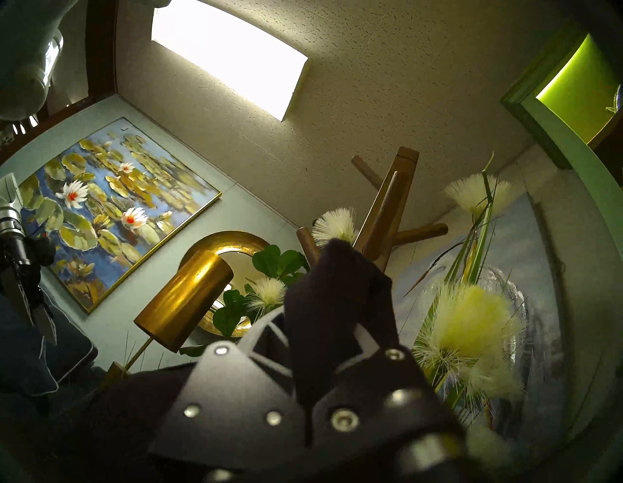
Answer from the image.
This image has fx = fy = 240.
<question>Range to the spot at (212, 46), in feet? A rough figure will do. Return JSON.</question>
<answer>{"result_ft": 4}</answer>
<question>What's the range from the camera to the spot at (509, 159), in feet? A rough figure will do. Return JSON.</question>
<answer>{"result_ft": 3}</answer>
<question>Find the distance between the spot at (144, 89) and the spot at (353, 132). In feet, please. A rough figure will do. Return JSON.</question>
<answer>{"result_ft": 6}</answer>
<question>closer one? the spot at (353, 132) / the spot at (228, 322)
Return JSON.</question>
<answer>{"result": "spot at (228, 322)"}</answer>
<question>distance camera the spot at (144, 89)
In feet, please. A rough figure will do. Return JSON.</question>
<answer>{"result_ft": 6}</answer>
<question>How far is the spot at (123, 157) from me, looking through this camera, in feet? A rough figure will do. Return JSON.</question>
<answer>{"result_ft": 5}</answer>
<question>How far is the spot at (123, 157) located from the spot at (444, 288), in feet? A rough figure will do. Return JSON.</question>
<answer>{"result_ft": 7}</answer>
